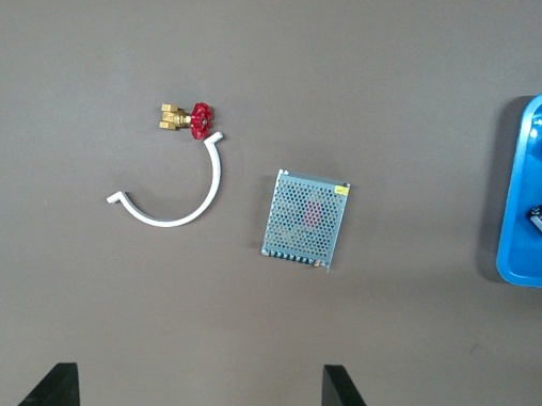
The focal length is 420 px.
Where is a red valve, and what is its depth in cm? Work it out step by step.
Position in the image: (203, 114)
Edges: (199, 139), (203, 102)
Apparent size = sqrt((203 - 199)^2 + (139 - 102)^2) = 37 px
Physical size: about 5.1 cm
Depth = focal length * physical size / apparent size = 420 * 5.1 / 37 = 57.9 cm
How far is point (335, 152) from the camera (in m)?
0.601
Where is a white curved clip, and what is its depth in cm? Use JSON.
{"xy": [120, 197], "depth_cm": 62.2}
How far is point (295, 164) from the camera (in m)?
0.610
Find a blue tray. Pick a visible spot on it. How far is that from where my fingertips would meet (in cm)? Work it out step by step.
Where the fingertips would meet: at (200, 387), depth: about 16.4 cm
Blue tray: at (529, 261), depth: about 59.8 cm
Ahead = object depth - fingertip depth = 59.8 - 16.4 = 43.4 cm
Right of the fingertips: about 45.3 cm
Down from the fingertips: about -1.8 cm
Distance = sqrt(ahead^2 + right^2 + down^2) = sqrt(43.4^2 + 45.3^2 + (-1.8)^2) = 62.8 cm
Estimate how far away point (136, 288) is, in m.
0.666
